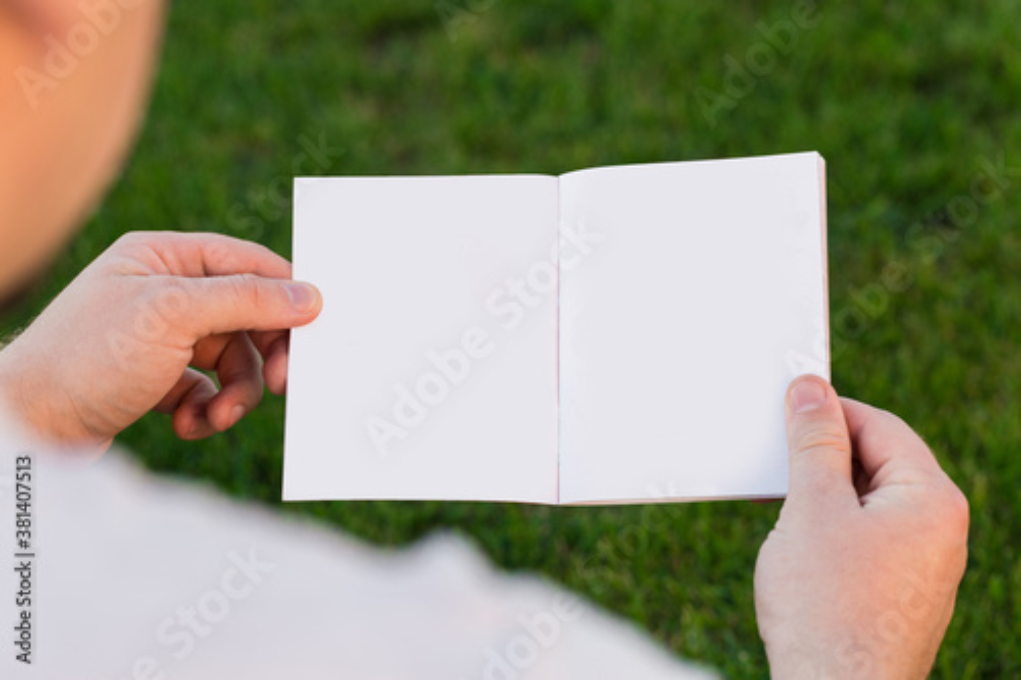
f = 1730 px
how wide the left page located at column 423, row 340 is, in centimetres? 10.3 cm.
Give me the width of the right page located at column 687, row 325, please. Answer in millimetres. 107 mm.
